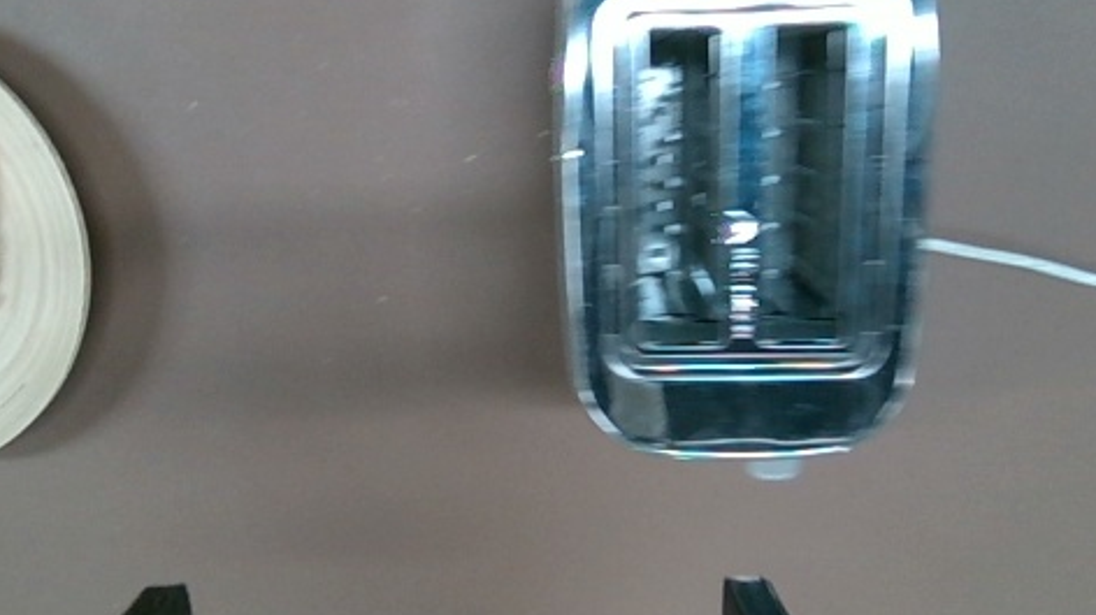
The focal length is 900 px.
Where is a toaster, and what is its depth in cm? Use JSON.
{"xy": [746, 256], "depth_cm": 38.9}
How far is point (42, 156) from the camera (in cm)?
55.1
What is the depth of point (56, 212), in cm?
56.2
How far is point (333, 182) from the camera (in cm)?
57.2
